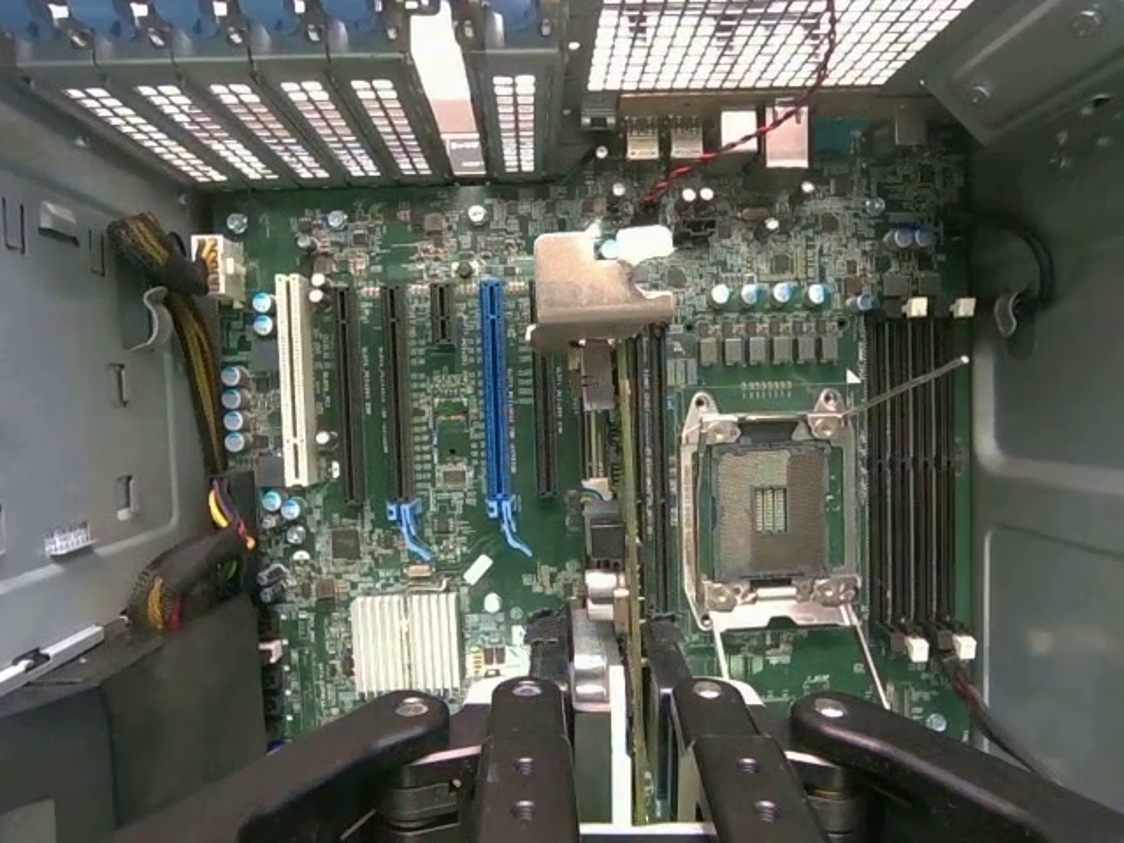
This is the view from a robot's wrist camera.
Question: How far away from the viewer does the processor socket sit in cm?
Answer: Roughly 29.8 centimetres from the viewpoint.

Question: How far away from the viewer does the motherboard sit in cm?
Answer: Roughly 29.4 centimetres from the viewpoint.

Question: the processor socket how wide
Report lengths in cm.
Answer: I'd say 7.8 centimetres.

